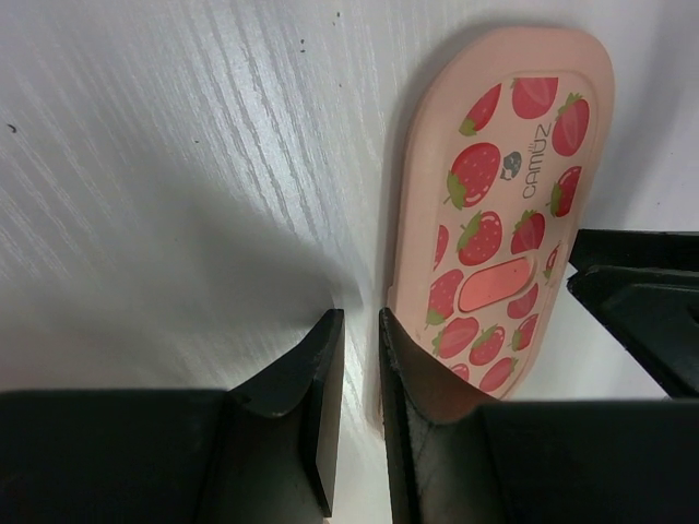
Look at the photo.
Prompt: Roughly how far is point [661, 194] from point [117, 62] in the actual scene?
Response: 26.6 centimeters

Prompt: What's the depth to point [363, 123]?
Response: 11.9 centimeters

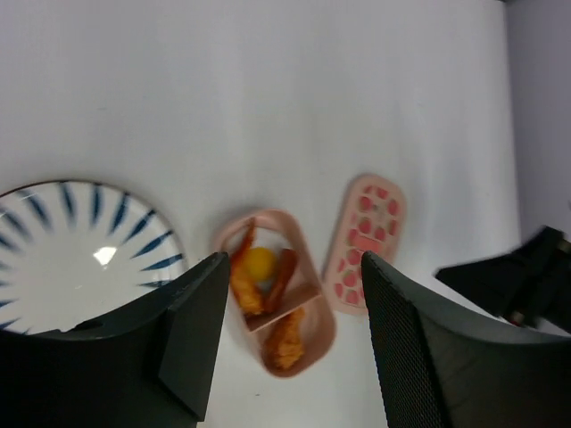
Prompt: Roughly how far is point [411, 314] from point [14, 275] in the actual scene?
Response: 35.2 centimeters

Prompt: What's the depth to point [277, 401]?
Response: 42.8 centimeters

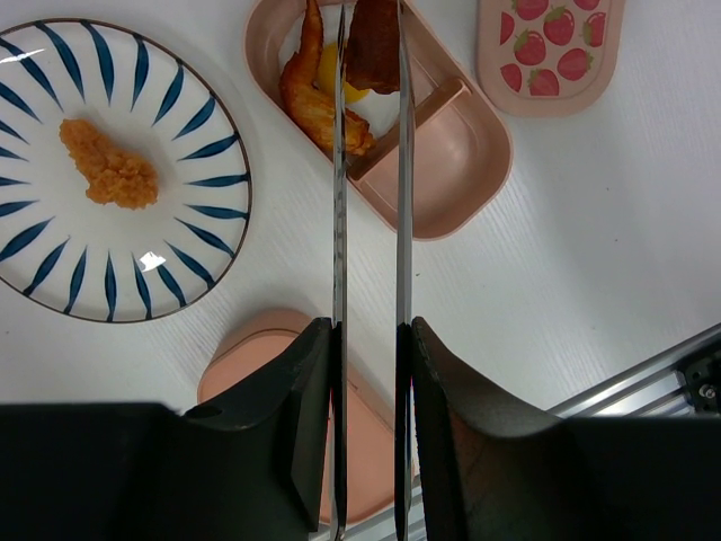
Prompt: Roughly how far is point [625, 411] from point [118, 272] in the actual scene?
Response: 46.7 centimeters

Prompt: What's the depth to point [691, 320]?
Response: 39.9 centimeters

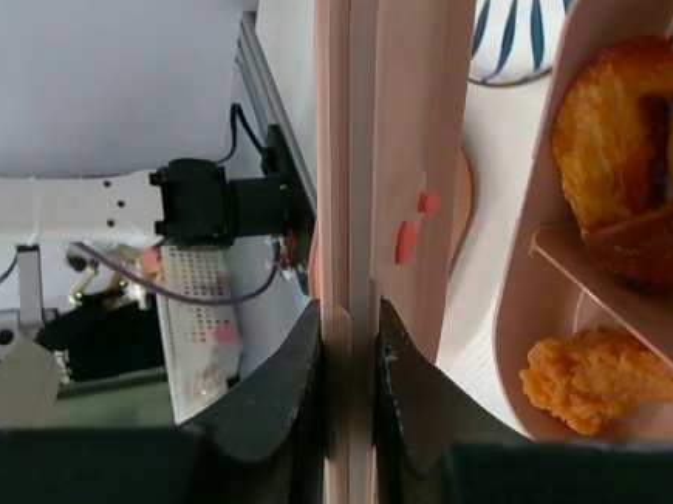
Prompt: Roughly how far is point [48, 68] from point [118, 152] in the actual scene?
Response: 17.1 centimeters

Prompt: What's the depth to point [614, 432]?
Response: 23.1 centimeters

